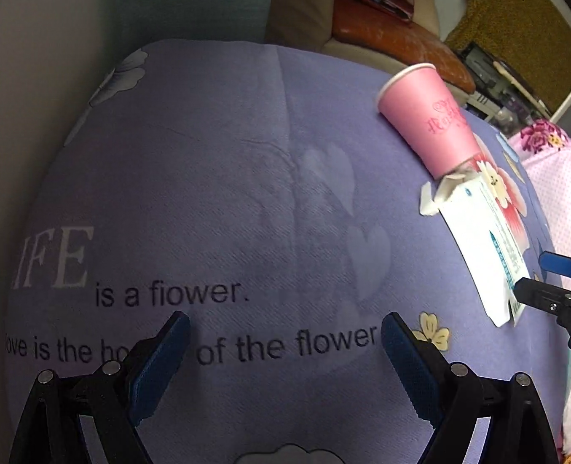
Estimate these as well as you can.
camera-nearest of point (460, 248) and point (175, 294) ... Point (175, 294)
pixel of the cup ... (430, 120)
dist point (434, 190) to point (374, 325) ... 13.3 centimetres
